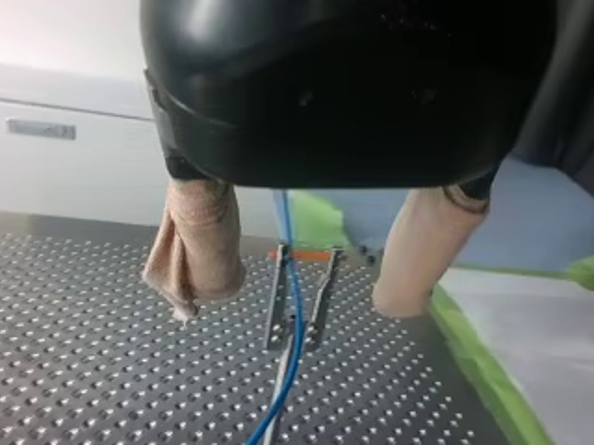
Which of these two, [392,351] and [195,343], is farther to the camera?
[392,351]

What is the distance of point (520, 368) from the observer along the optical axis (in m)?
0.564

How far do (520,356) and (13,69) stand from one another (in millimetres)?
1082

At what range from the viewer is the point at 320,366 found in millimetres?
489

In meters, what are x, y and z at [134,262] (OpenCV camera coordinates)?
(-0.172, 0.042, 0.591)

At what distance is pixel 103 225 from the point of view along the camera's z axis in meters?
0.656

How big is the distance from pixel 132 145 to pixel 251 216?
14.00 inches

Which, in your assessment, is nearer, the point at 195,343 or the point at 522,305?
the point at 195,343

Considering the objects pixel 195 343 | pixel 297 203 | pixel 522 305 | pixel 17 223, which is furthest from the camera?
pixel 297 203

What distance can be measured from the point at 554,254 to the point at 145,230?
57.9cm

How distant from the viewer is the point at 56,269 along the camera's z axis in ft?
1.794

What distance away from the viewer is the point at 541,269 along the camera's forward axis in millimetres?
786

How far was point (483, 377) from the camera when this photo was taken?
533 mm

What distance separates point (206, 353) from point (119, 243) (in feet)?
0.702

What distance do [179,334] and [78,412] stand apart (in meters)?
0.120

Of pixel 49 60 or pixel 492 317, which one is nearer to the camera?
pixel 492 317

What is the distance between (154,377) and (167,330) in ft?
0.214

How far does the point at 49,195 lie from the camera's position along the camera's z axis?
1.061 m

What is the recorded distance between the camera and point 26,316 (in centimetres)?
46.8

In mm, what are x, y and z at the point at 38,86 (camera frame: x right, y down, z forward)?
(-494, -260, 1077)

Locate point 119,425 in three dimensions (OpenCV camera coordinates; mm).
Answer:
(-121, 139, 379)

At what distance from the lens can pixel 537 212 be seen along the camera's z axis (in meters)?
0.974

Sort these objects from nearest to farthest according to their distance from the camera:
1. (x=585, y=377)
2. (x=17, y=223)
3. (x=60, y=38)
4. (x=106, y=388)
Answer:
1. (x=106, y=388)
2. (x=585, y=377)
3. (x=17, y=223)
4. (x=60, y=38)
